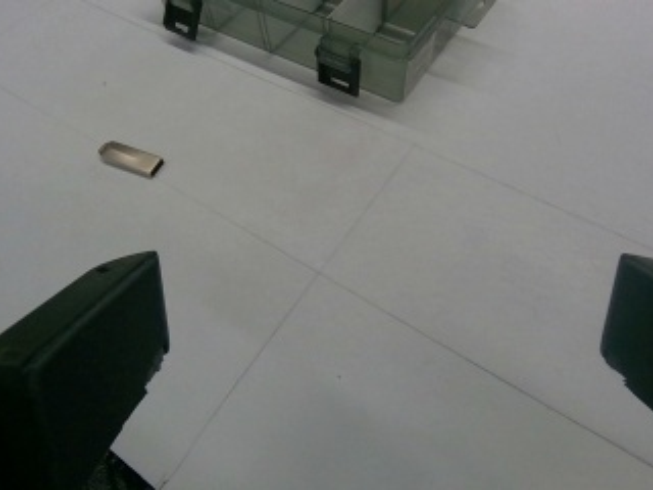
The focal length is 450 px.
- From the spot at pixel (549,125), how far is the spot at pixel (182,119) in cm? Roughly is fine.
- 21 cm
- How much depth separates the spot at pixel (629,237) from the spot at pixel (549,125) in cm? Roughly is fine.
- 4 cm
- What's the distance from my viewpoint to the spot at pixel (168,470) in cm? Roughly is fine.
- 17 cm
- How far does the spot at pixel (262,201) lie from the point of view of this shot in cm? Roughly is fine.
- 23 cm
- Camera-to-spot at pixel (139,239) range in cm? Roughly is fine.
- 23 cm
